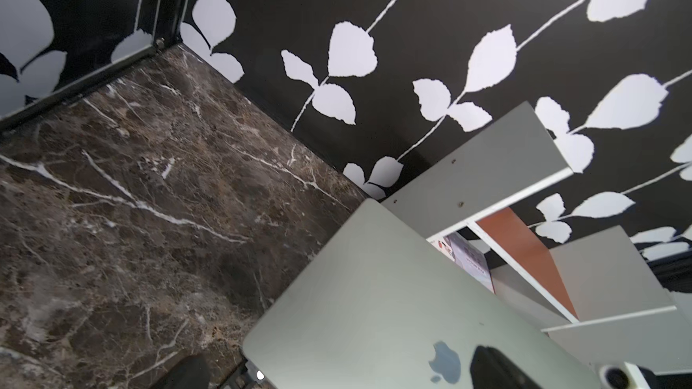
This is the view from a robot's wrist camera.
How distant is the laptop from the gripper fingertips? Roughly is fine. about 14 cm
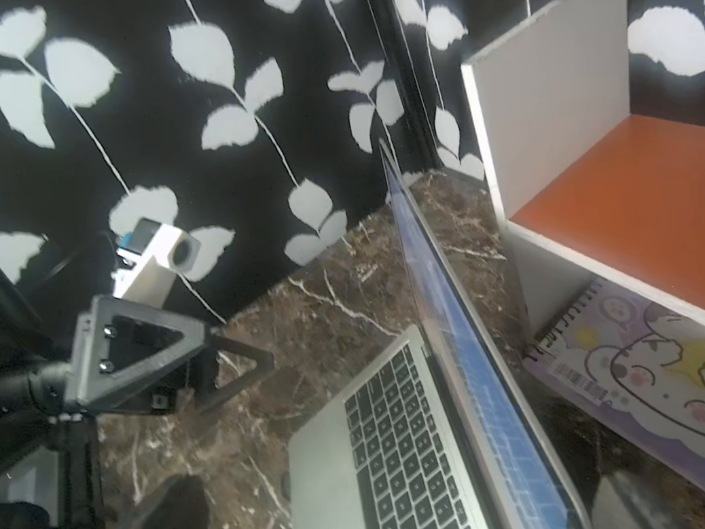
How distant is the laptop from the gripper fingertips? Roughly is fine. about 32 cm
